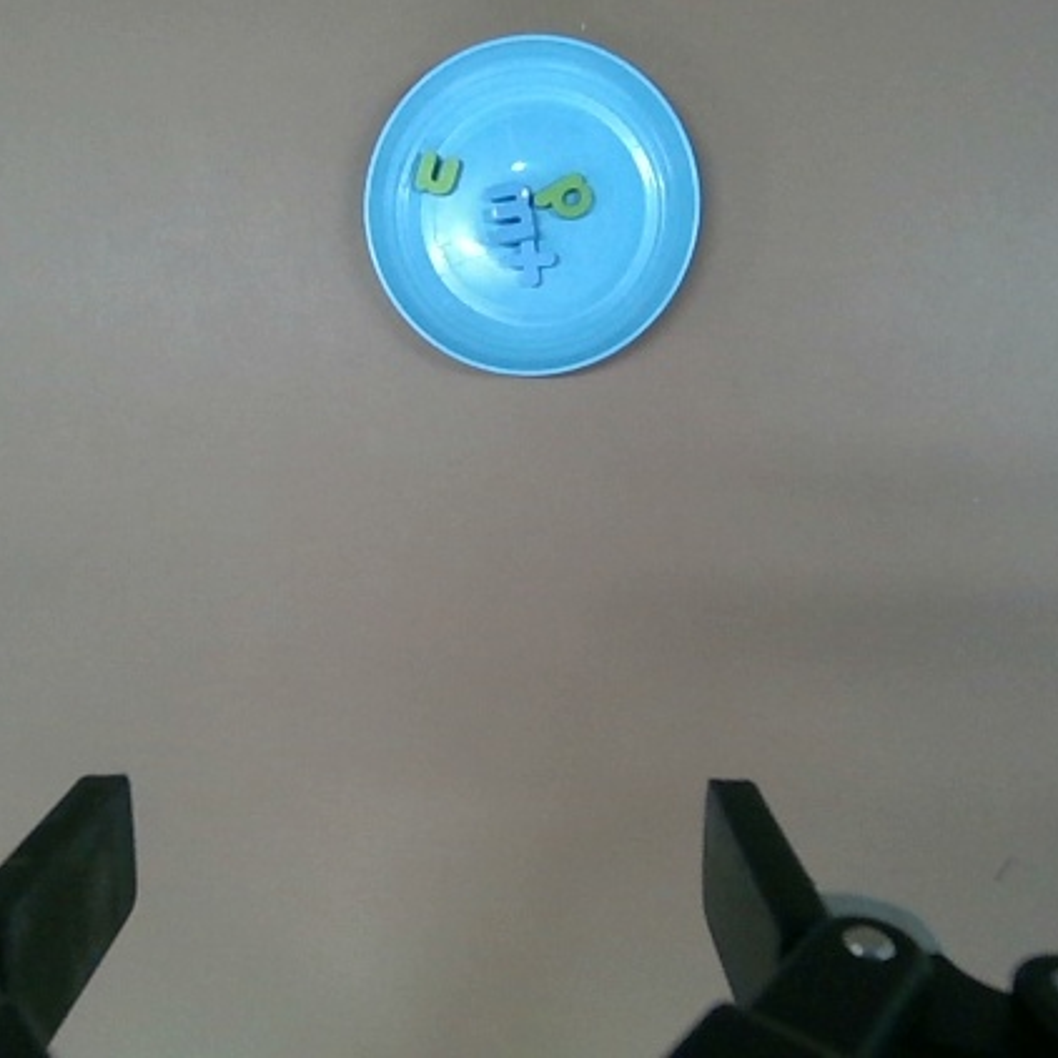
### Say the depth of the blue plate at (535, 179).
595mm

### Measure the width of the blue plate at (535, 179) from the image.
199mm

